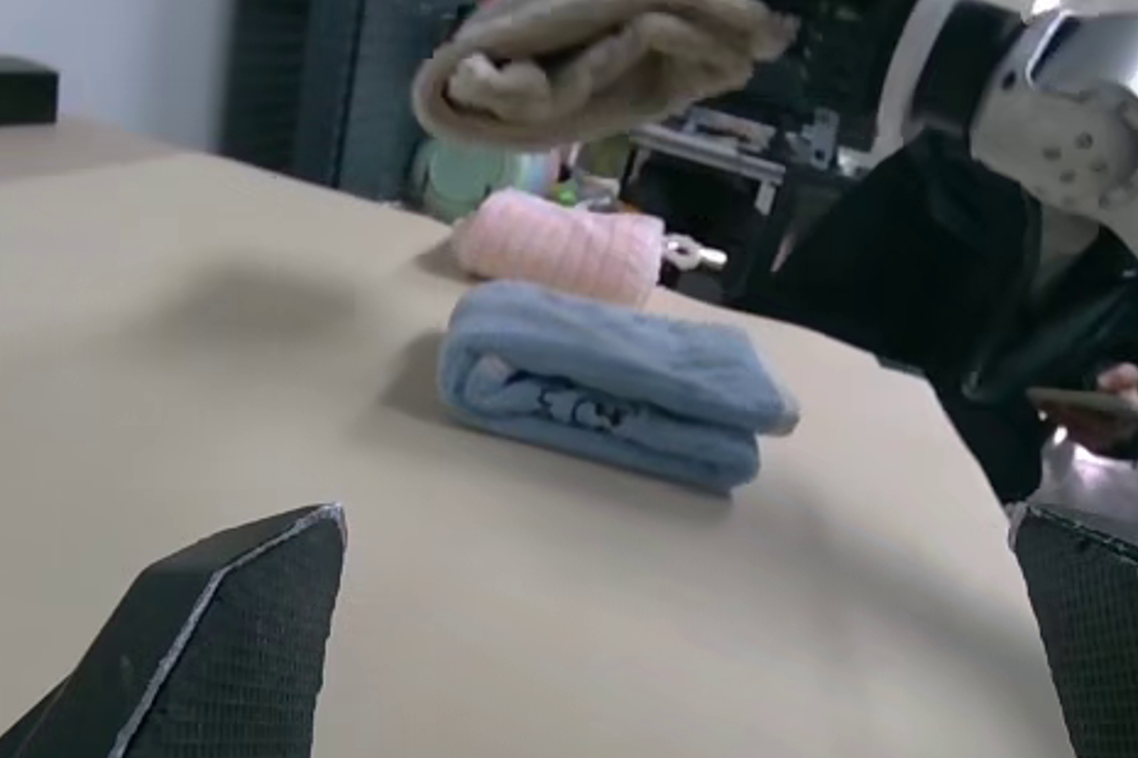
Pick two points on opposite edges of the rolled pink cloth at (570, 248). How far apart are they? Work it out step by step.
Actual size ~ 13.6 cm
Edge pixels: (455, 226), (659, 265)
Size in the image = sqrt((659 - 455)**2 + (265 - 226)**2) = 208 px
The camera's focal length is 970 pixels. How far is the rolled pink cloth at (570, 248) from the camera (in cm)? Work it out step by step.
Distance from the camera = focal length * actual size / size in the image = 970 * 13.6 / 208 = 63.4 cm
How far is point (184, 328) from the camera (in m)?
0.424
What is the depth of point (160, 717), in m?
0.063
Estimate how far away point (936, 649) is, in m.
0.336
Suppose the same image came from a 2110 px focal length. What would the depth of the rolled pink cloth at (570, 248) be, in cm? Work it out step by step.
Distance from the camera = focal length * actual size / size in the image = 2110 * 13.6 / 208 = 138.0 cm
